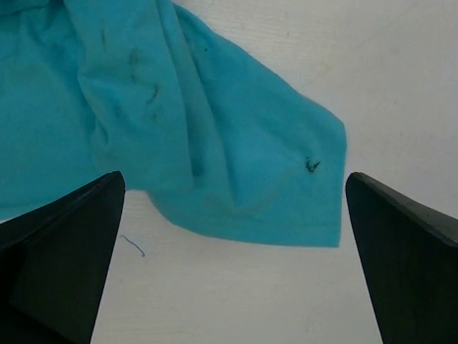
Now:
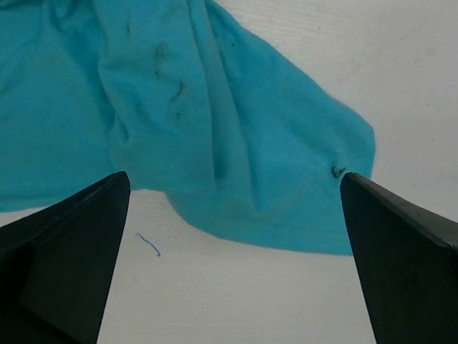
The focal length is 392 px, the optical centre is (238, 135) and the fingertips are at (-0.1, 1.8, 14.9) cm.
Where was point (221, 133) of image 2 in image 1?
[197, 132]
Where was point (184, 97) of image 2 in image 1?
[159, 99]
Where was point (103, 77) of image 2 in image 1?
[83, 84]
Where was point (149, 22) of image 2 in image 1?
[123, 30]
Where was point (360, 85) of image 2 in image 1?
[329, 84]
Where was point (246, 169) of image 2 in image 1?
[224, 166]
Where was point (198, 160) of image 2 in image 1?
[175, 158]
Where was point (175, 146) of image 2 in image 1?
[153, 145]
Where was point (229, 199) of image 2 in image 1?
[208, 196]
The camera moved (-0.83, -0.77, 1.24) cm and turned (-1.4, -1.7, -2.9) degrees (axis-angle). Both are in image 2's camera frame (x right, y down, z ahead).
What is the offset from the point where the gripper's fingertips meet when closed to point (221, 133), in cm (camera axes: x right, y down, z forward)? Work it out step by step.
In image 1: (197, 132)
Lens distortion: small
Without the rotation = (197, 132) rotated by (1.4, 1.7, 2.9) degrees = (209, 121)
Shift in x = 209 − 221 = -12 px
Pixels from centre = 209 − 238 = -29 px
Depth = (focal length × move right − pixels from centre × move ahead) / shift = (392 × (-0.83) − (-29) × 1.24) / (-12) = (-325.36 − (-35.96)) / (-12) = -289.4 / (-12) = 24.1 cm
Right of the camera = (x − centre x) × depth / focal length = (221 − 238) × 24.1 / 392 = -1.0 cm
Down from the camera = (y − centre y) × depth / focal length = (133 − 135) × 24.1 / 392 = -0.1 cm
From the fingertips = (right, down, depth) − fingertips = (-1.0, -0.1, 24.1) − (-0.1, 1.8, 14.9) = (-0.9, -1.9, 9.2) cm
Would the fingertips close on that exact spot? no
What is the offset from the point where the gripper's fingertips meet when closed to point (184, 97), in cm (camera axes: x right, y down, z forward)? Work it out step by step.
In image 1: (159, 99)
Lens distortion: small
Without the rotation = (159, 99) rotated by (1.4, 1.7, 2.9) degrees = (173, 86)
Shift in x = 173 − 184 = -11 px
Pixels from centre = 173 − 238 = -65 px
Depth = (focal length × move right − pixels from centre × move ahead) / shift = (392 × (-0.83) − (-65) × 1.24) / (-11) = (-325.36 − (-80.6)) / (-11) = -244.76 / (-11) = 22.3 cm
Right of the camera = (x − centre x) × depth / focal length = (184 − 238) × 22.3 / 392 = -3.1 cm
Down from the camera = (y − centre y) × depth / focal length = (97 − 135) × 22.3 / 392 = -2.2 cm
From the fingertips = (right, down, depth) − fingertips = (-3.1, -2.2, 22.3) − (-0.1, 1.8, 14.9) = (-3.0, -4.0, 7.4) cm
Would the fingertips close on that exact spot? no
